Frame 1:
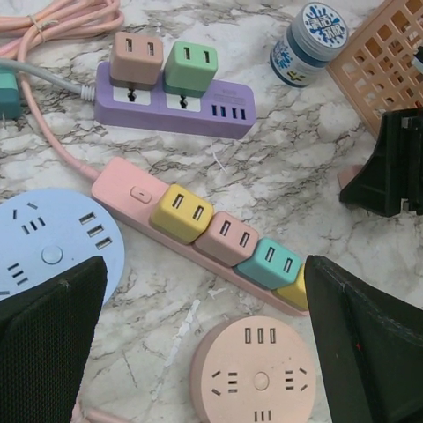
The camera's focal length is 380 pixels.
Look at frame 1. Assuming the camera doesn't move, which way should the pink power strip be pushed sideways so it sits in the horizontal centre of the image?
Right
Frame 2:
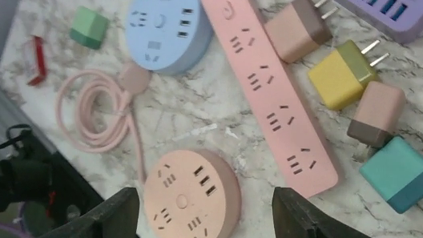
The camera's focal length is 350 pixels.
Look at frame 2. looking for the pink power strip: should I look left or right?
Right
